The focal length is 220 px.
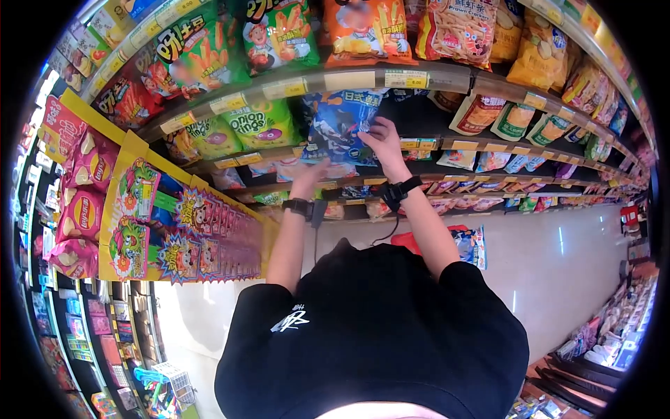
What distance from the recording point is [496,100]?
0.372 metres

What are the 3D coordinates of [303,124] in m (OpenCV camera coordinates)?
(-0.102, -0.259, 0.580)

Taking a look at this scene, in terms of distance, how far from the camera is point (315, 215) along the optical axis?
0.503m

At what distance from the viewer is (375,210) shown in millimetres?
1286

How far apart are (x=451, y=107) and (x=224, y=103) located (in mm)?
602

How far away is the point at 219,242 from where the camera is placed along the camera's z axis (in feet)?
2.182

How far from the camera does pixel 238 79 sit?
1.007ft

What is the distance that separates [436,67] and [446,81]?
0.036 metres

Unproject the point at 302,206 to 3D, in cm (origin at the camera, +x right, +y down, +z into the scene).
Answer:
(-8.2, -1.6, 48.4)

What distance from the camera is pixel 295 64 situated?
0.305m

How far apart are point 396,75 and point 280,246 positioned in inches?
15.62

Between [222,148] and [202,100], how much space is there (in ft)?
0.647

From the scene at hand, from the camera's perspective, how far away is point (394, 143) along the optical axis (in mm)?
431

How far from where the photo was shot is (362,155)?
0.492 m

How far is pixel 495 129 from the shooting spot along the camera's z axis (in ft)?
1.630

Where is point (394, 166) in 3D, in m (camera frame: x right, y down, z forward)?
(0.117, -0.097, 0.425)

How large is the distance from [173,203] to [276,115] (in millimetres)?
378
